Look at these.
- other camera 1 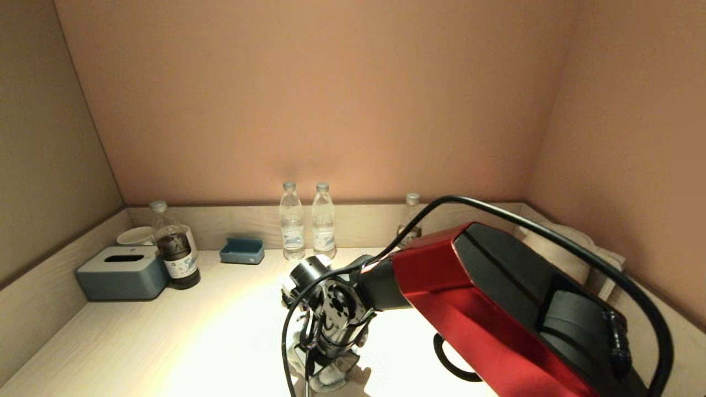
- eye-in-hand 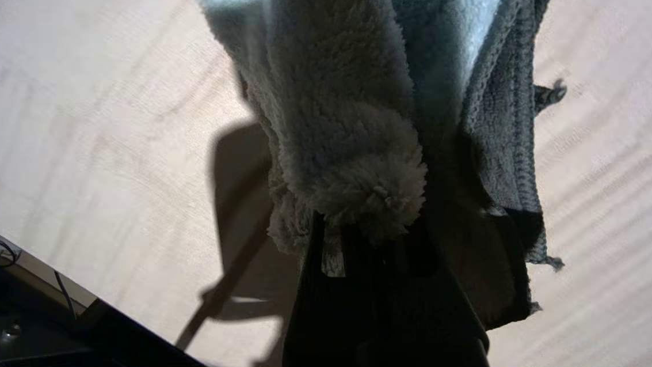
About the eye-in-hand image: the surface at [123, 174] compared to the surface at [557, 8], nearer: surface at [557, 8]
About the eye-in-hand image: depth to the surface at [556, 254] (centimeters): 16
